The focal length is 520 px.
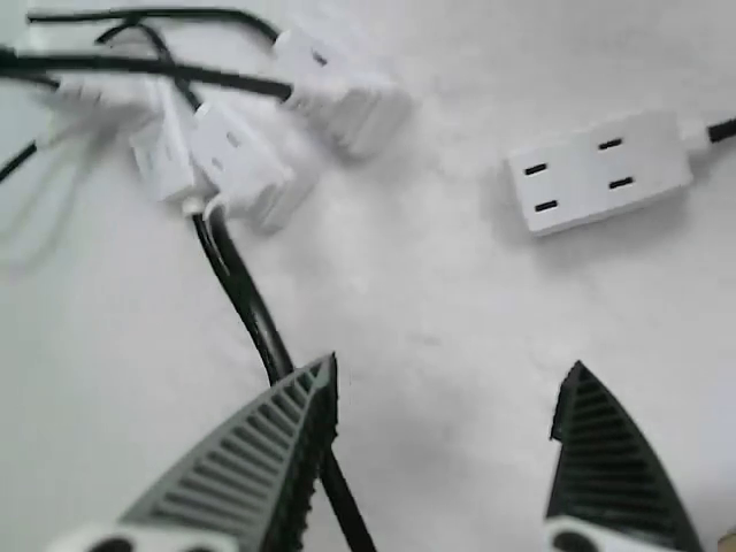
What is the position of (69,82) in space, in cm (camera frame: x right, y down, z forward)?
(-10.5, -6.9, 19.2)

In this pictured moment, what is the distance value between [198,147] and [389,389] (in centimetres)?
12.1

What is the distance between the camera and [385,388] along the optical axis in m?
0.208

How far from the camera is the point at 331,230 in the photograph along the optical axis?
20.4cm

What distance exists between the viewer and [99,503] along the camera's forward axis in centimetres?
31.0

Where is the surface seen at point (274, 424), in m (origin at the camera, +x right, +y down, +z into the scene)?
(-0.016, 0.031, 0.104)

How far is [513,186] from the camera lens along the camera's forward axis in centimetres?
16.9

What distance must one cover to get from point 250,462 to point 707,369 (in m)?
0.145

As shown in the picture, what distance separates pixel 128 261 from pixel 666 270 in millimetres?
228

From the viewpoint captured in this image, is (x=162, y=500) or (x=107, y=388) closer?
(x=162, y=500)

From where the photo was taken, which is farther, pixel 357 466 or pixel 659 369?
pixel 357 466

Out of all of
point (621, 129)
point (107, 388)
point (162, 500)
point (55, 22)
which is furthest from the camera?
point (107, 388)

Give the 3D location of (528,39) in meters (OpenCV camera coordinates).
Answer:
(0.054, -0.072, 0.165)

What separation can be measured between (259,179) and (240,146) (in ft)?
0.048

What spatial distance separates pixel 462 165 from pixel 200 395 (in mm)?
165

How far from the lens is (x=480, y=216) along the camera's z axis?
0.181m

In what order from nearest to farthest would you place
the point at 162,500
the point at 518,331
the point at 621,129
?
the point at 162,500 → the point at 621,129 → the point at 518,331

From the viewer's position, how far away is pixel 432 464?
20.7 cm

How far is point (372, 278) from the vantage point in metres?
0.201

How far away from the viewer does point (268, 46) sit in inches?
7.87

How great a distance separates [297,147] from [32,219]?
170 mm

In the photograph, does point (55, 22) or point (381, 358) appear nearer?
point (381, 358)

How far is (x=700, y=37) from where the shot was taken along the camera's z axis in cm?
14.8
